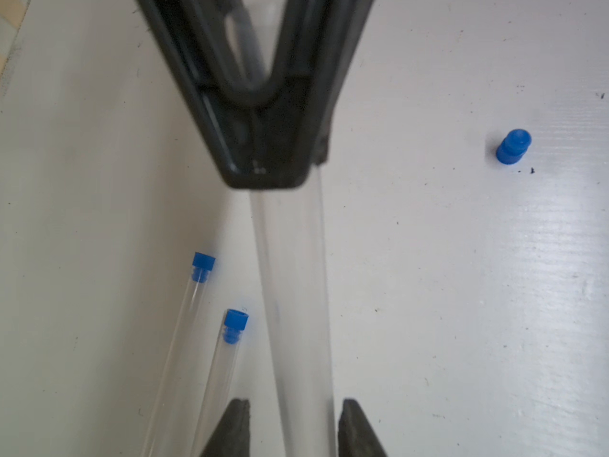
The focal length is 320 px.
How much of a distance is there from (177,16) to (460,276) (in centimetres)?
20.6

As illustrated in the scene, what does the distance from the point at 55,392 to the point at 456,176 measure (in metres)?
0.352

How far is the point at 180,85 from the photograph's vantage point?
0.065 m

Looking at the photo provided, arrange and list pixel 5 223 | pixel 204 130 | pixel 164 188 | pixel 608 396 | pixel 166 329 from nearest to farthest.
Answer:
pixel 204 130 → pixel 608 396 → pixel 166 329 → pixel 164 188 → pixel 5 223

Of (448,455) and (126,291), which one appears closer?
(448,455)

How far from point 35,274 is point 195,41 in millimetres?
336

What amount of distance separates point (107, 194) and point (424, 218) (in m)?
0.280

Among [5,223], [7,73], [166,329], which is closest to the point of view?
[166,329]

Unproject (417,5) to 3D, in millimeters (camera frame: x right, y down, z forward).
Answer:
(94, -174, 274)

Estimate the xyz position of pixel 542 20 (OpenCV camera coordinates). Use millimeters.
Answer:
(175, -144, 246)

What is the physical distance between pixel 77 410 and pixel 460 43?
405mm

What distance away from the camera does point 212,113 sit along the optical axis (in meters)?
0.068

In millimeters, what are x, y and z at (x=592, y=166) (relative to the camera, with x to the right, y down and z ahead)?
(183, -37, 211)

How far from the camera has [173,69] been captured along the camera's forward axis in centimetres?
6.4

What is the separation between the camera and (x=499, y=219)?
8.47 inches

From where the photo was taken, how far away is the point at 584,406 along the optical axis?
0.588 feet

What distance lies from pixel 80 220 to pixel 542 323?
37.4 cm

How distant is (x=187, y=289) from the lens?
0.828ft

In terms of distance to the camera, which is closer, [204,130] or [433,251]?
[204,130]

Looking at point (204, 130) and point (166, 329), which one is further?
point (166, 329)

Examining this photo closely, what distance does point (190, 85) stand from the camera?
65 millimetres

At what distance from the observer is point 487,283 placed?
0.206m

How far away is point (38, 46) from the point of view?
15.21 inches
